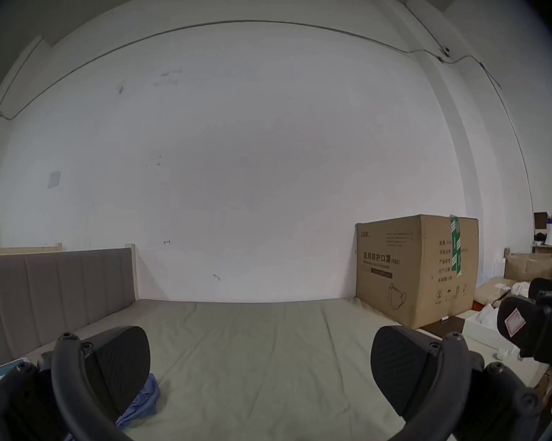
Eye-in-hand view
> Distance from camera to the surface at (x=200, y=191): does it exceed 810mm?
yes
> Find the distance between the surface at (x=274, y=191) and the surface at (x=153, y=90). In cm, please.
about 137.7cm
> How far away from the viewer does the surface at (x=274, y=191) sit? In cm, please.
about 126.0cm
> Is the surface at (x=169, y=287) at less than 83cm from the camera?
no
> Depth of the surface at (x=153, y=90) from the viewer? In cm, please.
about 124.9cm
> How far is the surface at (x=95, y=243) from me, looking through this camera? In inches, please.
about 42.6in
